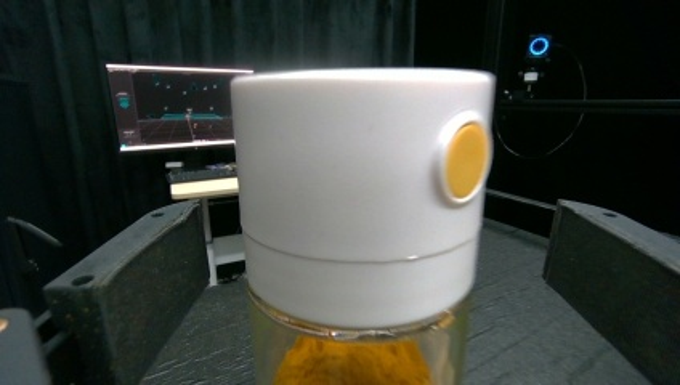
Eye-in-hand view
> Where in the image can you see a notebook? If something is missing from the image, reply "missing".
missing
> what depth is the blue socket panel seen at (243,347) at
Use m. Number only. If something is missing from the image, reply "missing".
missing
> Which of the spot at pixel (574,76) and the spot at pixel (79,252) is at the front, depth-wise?
spot at pixel (574,76)
> How far into the scene is the lit monitor seen at (177,109), counting from the camera (m)? Number only. If something is missing from the image, reply "missing".
1.77
